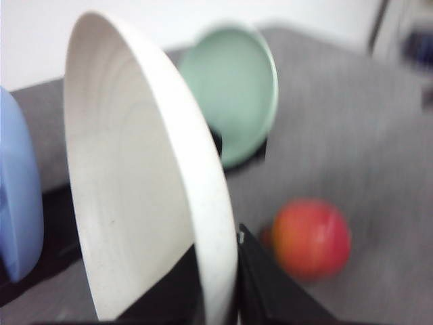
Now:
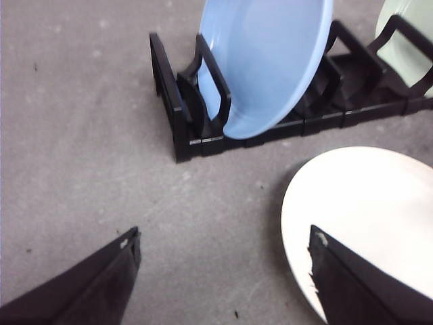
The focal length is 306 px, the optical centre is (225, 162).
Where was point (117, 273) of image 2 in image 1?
on the gripper
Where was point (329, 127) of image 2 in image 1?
hidden
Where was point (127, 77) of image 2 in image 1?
out of view
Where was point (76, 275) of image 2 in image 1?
on the gripper
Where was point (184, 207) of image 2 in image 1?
out of view
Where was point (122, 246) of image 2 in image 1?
on the gripper
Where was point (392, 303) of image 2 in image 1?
on the gripper
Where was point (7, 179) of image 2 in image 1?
out of view
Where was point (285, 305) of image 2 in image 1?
out of view
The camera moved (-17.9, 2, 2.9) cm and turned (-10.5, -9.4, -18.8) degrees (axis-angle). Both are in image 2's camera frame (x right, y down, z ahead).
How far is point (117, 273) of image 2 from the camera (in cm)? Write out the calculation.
Same point in image 1: it moves with the camera, so can't triangulate
Depth ≈ 10.0 cm
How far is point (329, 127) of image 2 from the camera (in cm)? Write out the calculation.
Same point in image 1: hidden, so can't triangulate
Depth ≈ 37.7 cm
